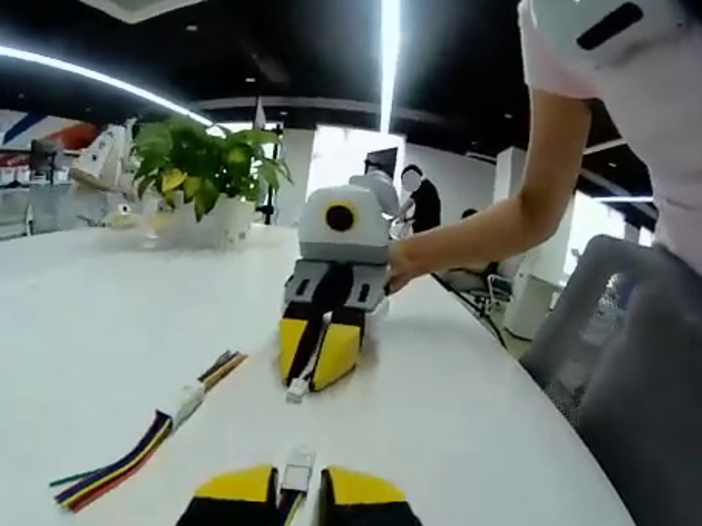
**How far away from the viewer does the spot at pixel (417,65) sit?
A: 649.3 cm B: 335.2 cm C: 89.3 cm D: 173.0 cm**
B

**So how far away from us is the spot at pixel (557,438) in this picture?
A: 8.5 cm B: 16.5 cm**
B

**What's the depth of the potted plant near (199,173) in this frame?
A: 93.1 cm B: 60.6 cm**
B

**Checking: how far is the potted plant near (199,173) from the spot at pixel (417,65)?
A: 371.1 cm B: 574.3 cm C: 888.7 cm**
A

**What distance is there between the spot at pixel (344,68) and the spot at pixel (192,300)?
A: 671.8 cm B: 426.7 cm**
B

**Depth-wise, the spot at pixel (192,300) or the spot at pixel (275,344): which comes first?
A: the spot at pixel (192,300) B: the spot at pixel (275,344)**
B

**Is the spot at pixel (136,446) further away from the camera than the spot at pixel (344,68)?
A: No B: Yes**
A

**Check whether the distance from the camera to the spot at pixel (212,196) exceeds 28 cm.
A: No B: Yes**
B

